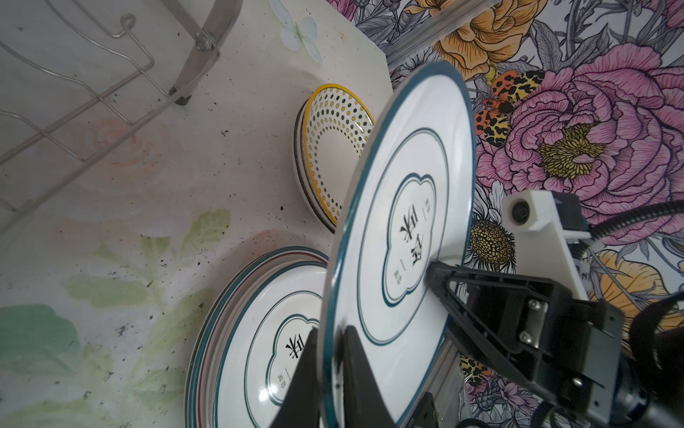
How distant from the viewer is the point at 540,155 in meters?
0.514

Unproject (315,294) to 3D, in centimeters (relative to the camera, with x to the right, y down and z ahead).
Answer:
(-2.2, 9.2, 27.0)

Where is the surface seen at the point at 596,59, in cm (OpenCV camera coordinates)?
(49.9, -26.3, 45.4)

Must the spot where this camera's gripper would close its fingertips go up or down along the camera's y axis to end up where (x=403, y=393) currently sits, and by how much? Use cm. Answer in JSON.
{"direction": "down", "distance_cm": 6.8}

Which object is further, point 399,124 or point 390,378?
point 390,378

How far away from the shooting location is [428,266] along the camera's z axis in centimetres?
18.2

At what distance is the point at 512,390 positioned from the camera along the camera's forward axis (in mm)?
563

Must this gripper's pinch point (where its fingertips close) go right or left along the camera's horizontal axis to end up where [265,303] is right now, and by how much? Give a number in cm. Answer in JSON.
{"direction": "left", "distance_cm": 6.3}

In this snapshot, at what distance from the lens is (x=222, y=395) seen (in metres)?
0.177

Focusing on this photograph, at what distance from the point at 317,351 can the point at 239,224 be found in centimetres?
19.4

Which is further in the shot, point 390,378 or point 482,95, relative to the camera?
point 482,95

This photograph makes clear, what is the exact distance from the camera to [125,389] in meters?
0.163

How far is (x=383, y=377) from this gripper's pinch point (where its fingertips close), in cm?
7.1

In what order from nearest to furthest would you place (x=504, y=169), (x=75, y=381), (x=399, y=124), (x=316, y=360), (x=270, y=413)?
(x=316, y=360) → (x=399, y=124) → (x=75, y=381) → (x=270, y=413) → (x=504, y=169)

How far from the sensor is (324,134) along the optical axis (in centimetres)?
32.9

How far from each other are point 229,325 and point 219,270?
0.055m

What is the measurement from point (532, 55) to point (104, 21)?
71.2 cm

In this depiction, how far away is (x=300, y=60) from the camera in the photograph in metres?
0.374

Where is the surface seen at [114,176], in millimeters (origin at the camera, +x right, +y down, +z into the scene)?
(-165, -22, 179)

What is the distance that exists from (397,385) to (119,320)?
0.637ft

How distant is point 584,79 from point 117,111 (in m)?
0.732

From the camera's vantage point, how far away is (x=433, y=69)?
0.363ft

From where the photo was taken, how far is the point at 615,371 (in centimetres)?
14.1

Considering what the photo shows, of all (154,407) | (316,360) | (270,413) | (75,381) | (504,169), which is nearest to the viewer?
(316,360)

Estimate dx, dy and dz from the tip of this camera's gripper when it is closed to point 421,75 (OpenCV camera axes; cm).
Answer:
(3.7, -10.3, 0.7)

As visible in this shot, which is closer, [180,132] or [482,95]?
[180,132]

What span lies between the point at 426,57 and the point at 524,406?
83.8 centimetres
